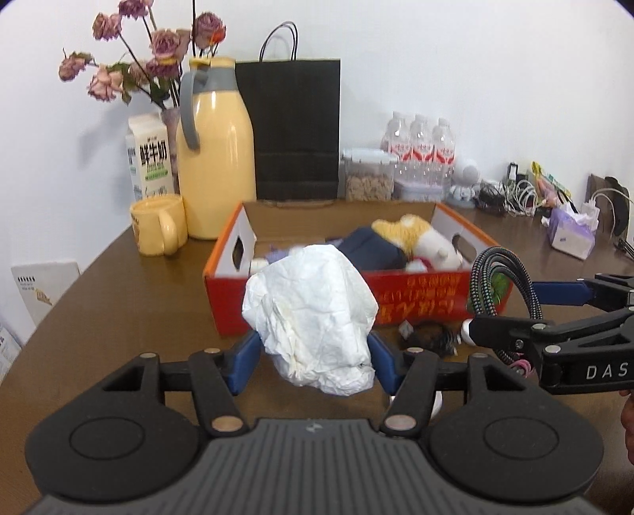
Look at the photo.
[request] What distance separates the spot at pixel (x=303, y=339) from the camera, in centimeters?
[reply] Estimated at 13.1 cm.
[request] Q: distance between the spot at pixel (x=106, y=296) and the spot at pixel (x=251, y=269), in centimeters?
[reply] Somewhere around 21.2 cm.
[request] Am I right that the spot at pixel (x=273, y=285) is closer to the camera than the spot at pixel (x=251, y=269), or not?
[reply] yes
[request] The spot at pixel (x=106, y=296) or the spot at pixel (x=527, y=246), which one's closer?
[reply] The spot at pixel (x=106, y=296) is closer.
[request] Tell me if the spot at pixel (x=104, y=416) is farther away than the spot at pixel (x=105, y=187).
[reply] no
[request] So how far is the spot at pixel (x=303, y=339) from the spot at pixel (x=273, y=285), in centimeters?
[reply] ~3.0 cm
